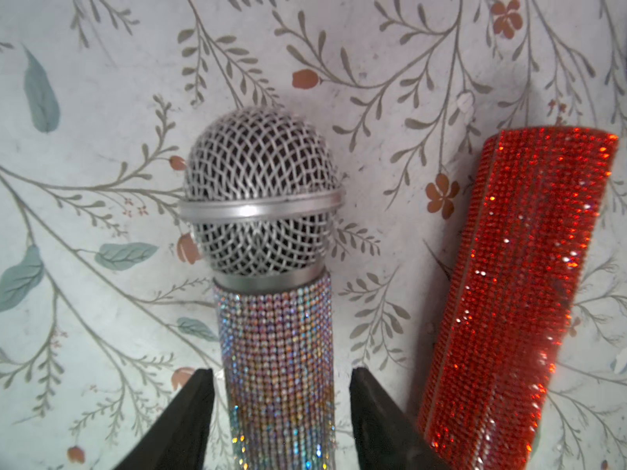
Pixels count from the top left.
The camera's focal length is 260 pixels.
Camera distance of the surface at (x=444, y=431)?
The distance from the camera to the surface at (x=444, y=431) is 4.7 in.
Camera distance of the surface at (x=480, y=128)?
The distance from the camera to the surface at (x=480, y=128) is 5.1 in.
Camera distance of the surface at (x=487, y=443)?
The distance from the camera to the surface at (x=487, y=443) is 4.4 in.
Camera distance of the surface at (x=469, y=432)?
The distance from the camera to the surface at (x=469, y=432) is 4.5 in.
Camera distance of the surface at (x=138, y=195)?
The distance from the camera to the surface at (x=138, y=195) is 3.9 in.
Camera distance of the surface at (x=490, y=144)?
The distance from the camera to the surface at (x=490, y=144) is 4.7 in.
